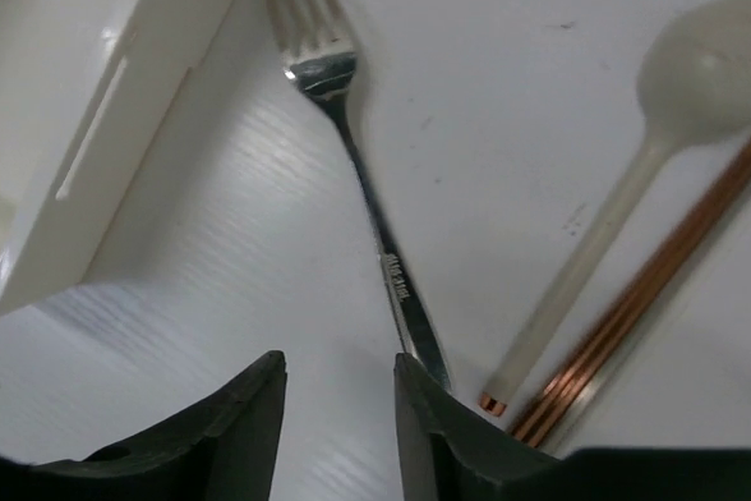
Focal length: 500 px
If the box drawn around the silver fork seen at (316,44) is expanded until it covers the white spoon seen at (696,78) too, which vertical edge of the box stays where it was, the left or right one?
left
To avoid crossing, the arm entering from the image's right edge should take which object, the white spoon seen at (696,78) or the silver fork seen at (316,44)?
the white spoon
